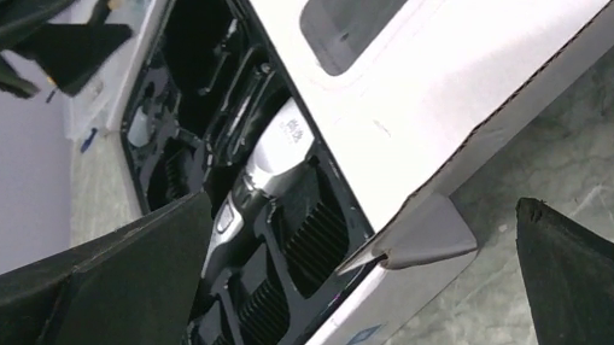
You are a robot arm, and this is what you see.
Estimate the camera's range to the comb attachments at pixel 311,223.
24.1 cm
How far forward along the approach axis does the hair clipper at pixel 269,151 sit relative to the gripper's fingertips?
9.3 cm
With a tolerance of 5 cm, is the gripper pointed at the hair clipper at pixel 269,151? (Y/N)
N
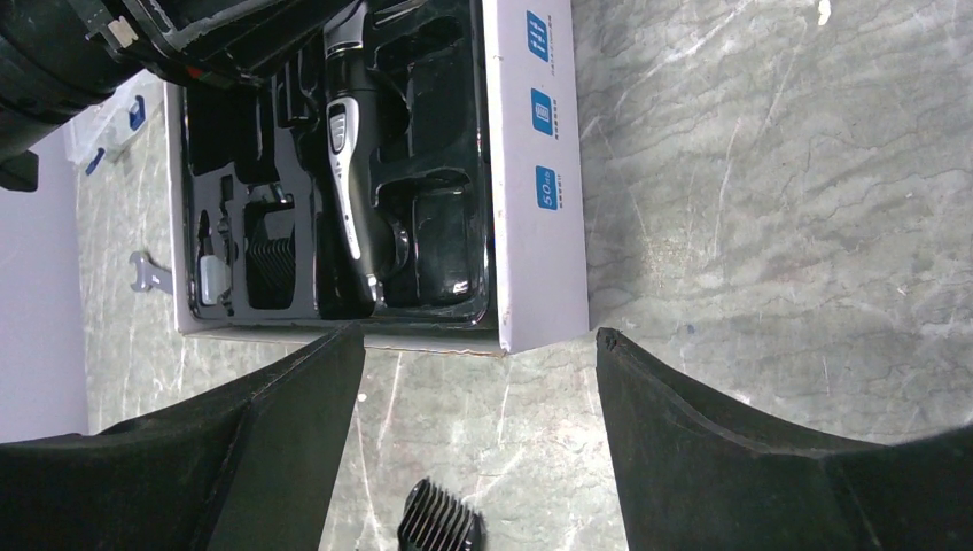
Estimate the camera's range to the loose comb at pixel 440,527.
26.4 cm
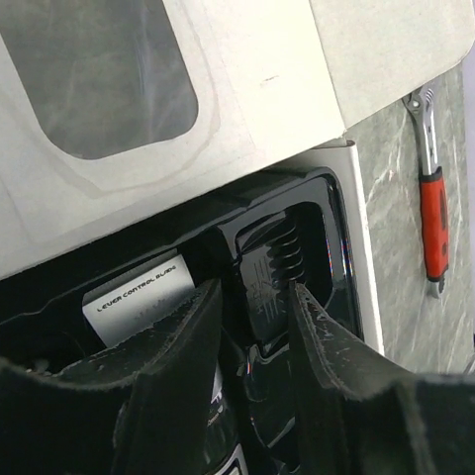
Estimate the camera's range to the red-handled wrench at pixel 430,212.
39.4 cm
